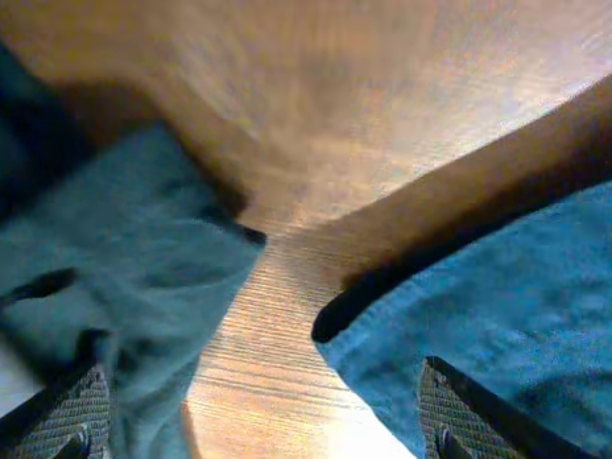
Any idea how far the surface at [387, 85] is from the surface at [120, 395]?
154mm or so.

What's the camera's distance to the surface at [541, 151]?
Somewhere near 121mm.

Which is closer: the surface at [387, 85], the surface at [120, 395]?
Going with the surface at [387, 85].

